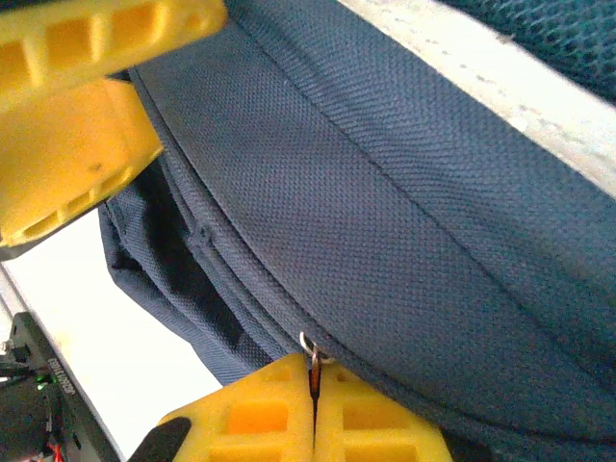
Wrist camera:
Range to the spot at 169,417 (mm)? 64 millimetres
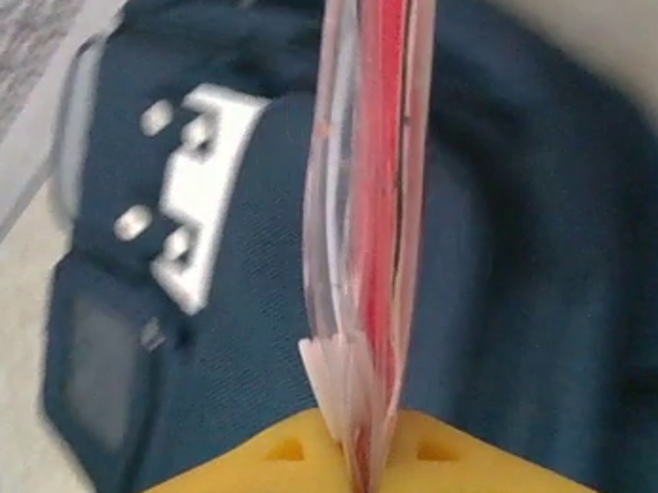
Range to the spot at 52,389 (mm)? 508 millimetres
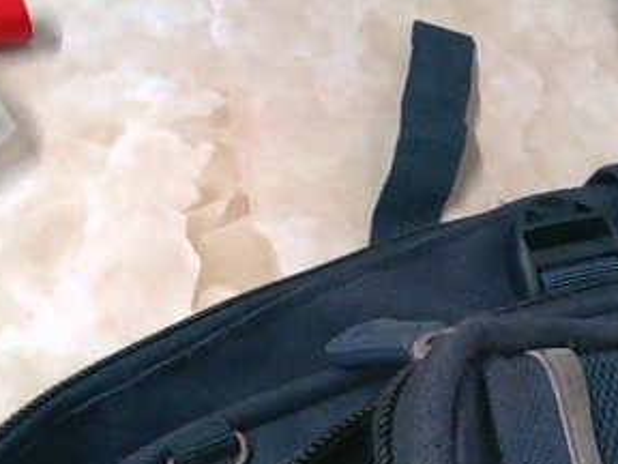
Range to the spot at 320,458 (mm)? 123 millimetres
